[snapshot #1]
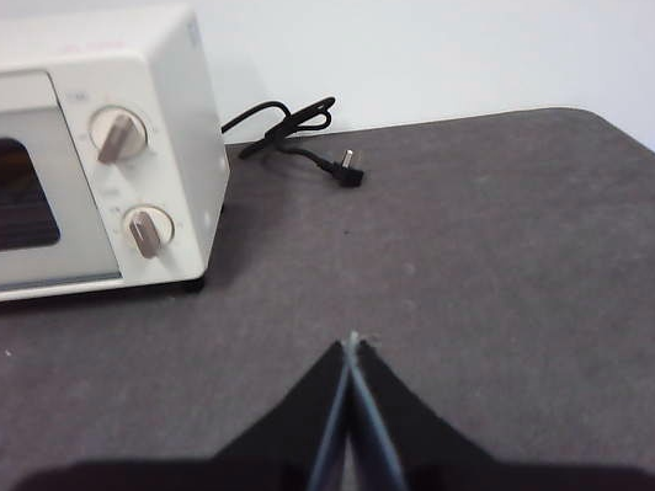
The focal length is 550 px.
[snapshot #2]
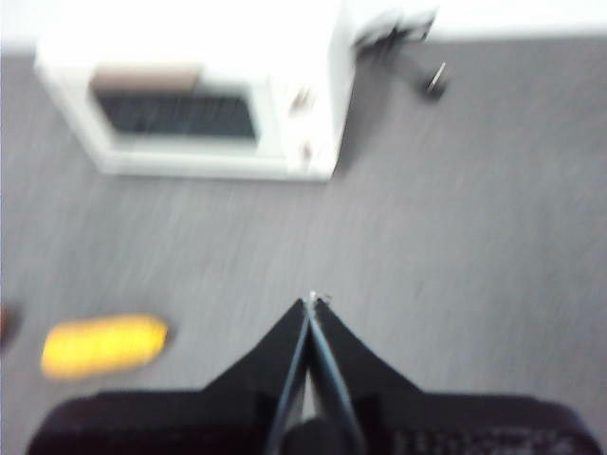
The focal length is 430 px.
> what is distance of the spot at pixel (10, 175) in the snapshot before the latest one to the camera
401 millimetres
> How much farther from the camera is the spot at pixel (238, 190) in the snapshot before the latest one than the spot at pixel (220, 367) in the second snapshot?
175 millimetres
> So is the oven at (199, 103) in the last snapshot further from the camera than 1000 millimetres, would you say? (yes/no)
no
